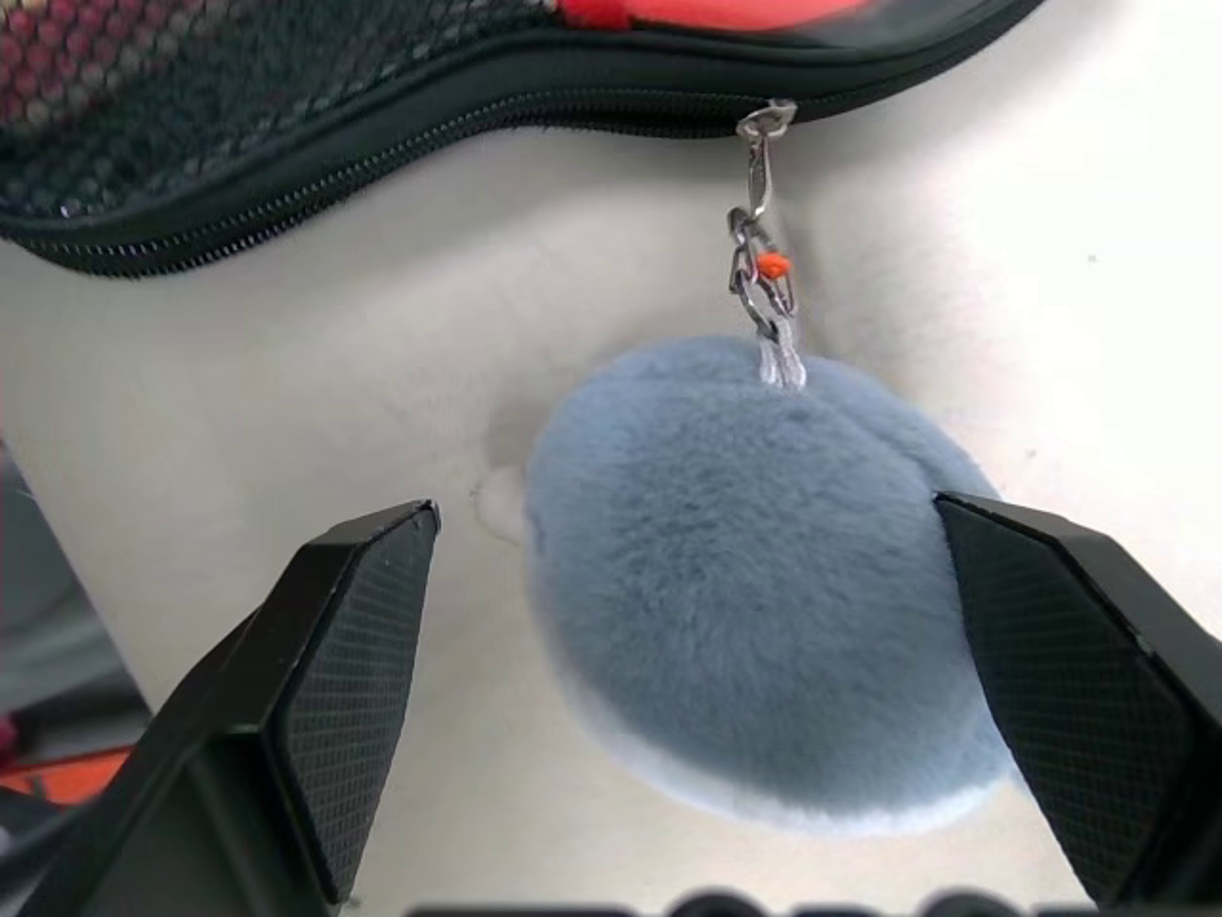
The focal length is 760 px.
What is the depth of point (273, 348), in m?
0.146
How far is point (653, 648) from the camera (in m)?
0.093
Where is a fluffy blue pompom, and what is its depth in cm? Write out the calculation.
Location: (764, 575)
Endpoints: (750, 342), (780, 822)
Size in pixels = √((780 - 750)² + (822 - 342)²) = 481 px
Real size ≈ 6.2 cm
Depth = focal length · real size / size in pixels = 760 · 6.2 / 481 = 9.8 cm
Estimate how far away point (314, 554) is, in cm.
7.7
